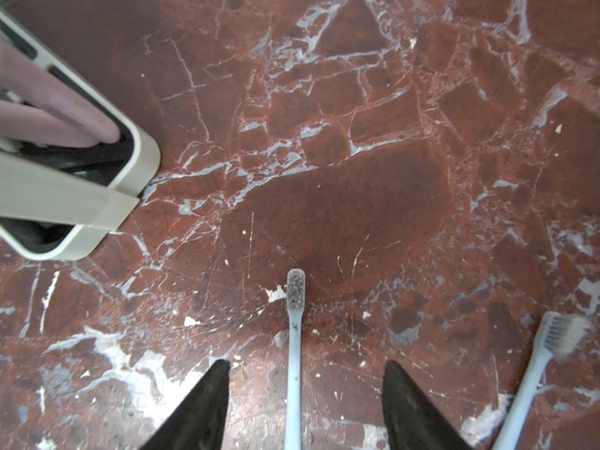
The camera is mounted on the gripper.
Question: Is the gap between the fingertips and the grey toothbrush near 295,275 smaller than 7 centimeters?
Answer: Yep.

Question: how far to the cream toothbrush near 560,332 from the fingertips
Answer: The fingertips are 14.2 centimeters from the cream toothbrush near 560,332.

